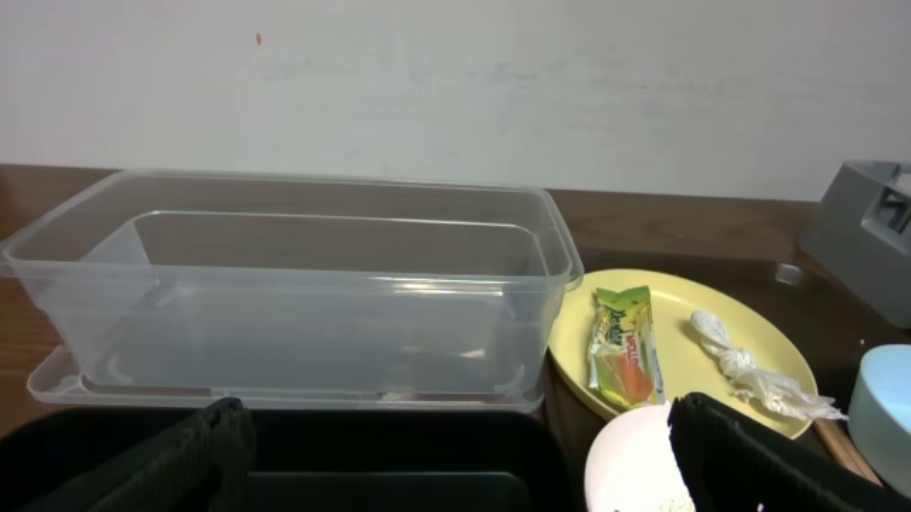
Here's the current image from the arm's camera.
how far is the yellow plate near (691, 371) away from the gripper tips
Round it.
=> About 0.30 m.
I'm aiming for the light-blue bowl near (880, 398): left or right from here?
=> Right.
Is the light-blue bowl near (880, 398) beyond where the jaws end up after a 0.1 m advance along their pointing direction? Yes or no?
=> Yes.
